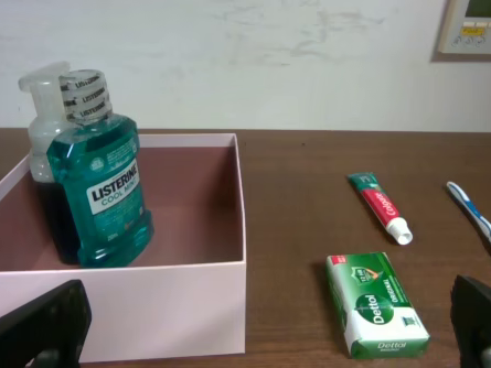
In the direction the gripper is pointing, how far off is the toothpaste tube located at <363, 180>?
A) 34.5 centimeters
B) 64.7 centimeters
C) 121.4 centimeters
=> A
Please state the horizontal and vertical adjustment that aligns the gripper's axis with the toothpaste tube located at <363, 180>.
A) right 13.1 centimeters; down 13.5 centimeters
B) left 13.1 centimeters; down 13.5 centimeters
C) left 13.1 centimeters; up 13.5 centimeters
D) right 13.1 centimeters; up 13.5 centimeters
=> A
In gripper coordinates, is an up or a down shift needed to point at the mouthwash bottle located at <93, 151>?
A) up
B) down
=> B
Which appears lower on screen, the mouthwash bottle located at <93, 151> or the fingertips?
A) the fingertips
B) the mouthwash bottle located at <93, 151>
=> A
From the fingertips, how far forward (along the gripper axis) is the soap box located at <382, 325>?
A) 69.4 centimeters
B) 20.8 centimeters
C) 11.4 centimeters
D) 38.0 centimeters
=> C
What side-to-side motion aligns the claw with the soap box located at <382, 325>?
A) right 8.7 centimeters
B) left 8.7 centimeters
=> A
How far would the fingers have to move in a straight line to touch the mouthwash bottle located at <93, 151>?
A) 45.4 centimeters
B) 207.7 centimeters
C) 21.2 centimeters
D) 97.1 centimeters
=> C
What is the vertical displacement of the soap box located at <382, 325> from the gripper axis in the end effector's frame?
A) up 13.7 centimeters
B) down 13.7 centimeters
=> B
